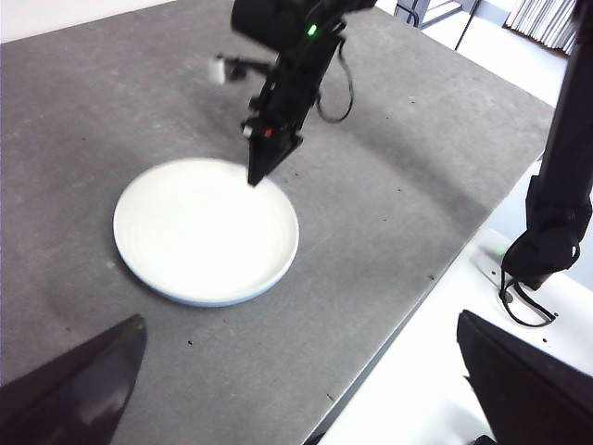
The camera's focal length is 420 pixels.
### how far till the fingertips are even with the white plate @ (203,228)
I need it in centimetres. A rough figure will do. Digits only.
40

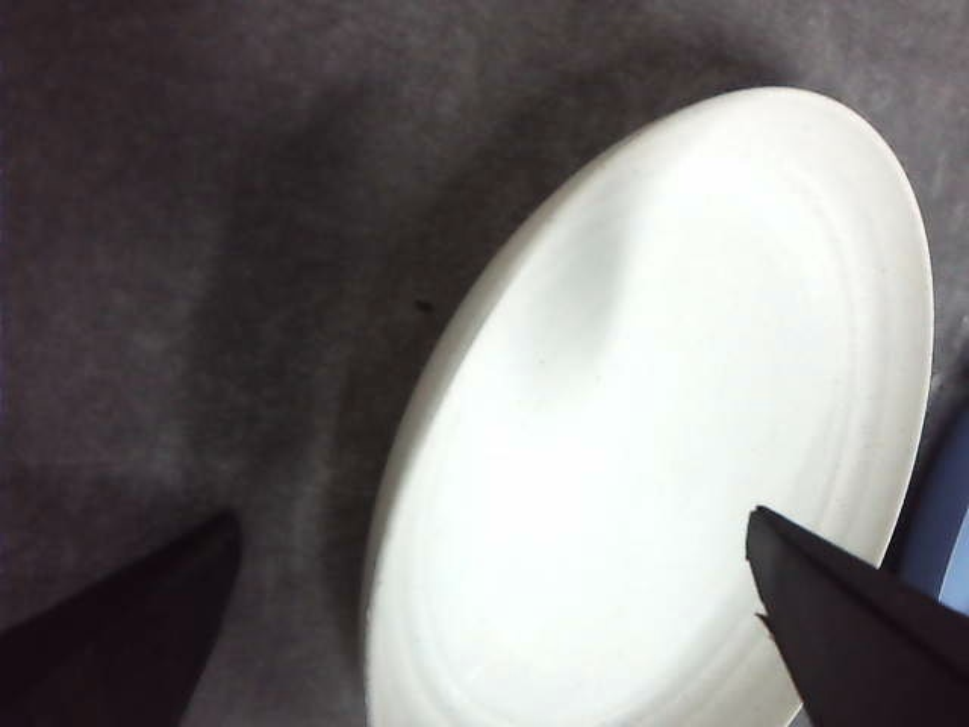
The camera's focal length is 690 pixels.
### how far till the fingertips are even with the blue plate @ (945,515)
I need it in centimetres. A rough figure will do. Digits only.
15

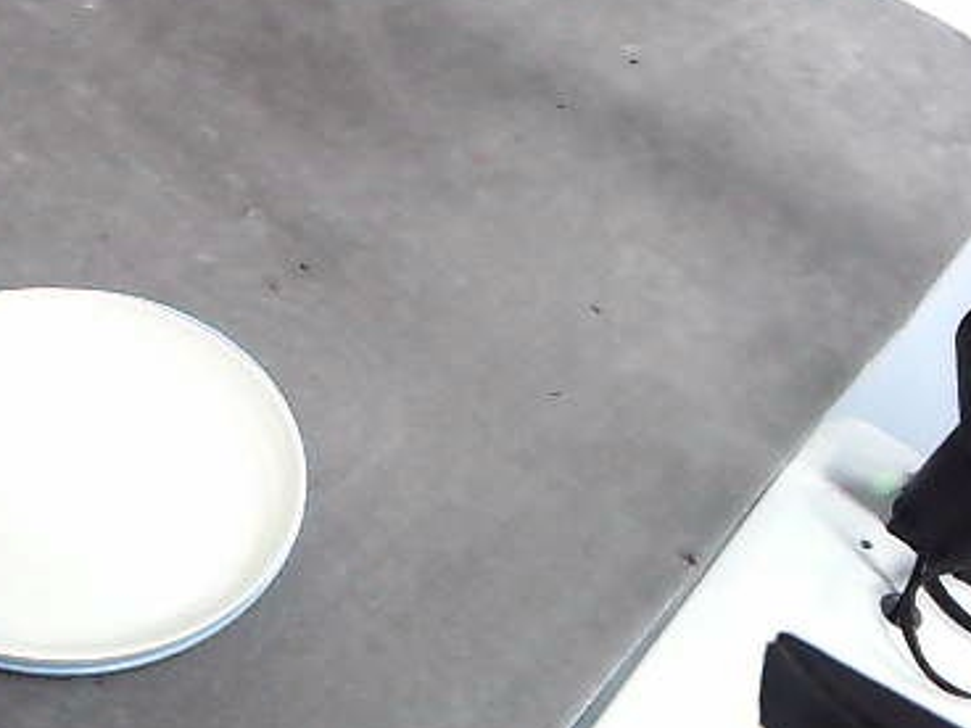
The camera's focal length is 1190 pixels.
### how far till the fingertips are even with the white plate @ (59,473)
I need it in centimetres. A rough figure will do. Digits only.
38

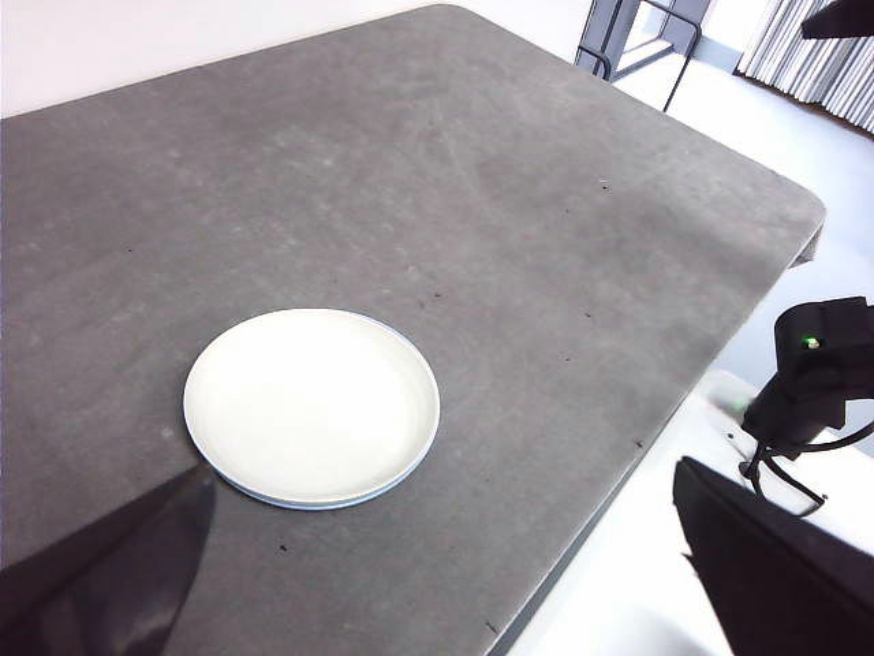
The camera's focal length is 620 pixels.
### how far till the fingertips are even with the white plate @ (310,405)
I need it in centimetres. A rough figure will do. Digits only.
37

